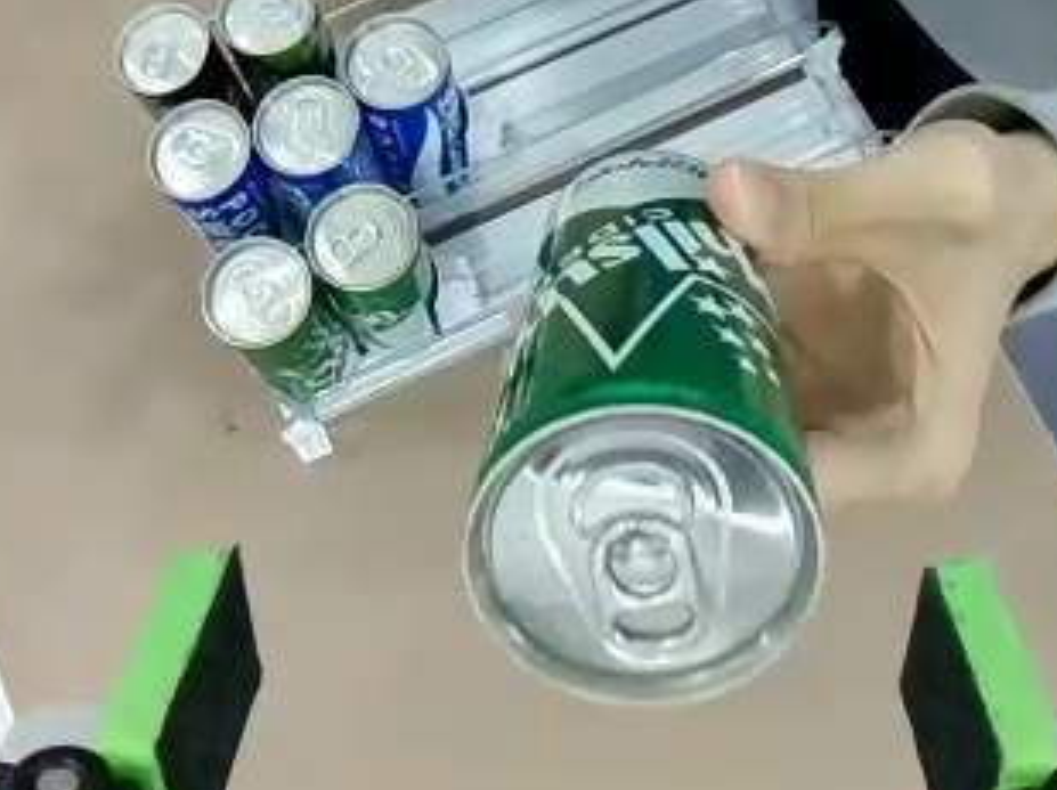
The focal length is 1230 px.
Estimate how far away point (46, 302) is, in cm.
69.5
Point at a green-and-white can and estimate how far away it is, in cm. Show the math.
Location: (367, 247)
Edges: (327, 287), (426, 249)
Apparent span = sqrt((426 - 327)^2 + (287 - 249)^2) = 106 px
Real span ≈ 4.8 cm
Distance from the camera = focal length * real span / apparent span = 1230 * 4.8 / 106 = 55.7 cm
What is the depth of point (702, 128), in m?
0.713
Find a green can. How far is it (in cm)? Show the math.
Location: (268, 312)
Edges: (238, 349), (317, 289)
Apparent span = sqrt((317 - 238)^2 + (349 - 289)^2) = 99 px
Real span ≈ 4.5 cm
Distance from the camera = focal length * real span / apparent span = 1230 * 4.5 / 99 = 55.9 cm
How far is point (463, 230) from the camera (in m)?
0.697
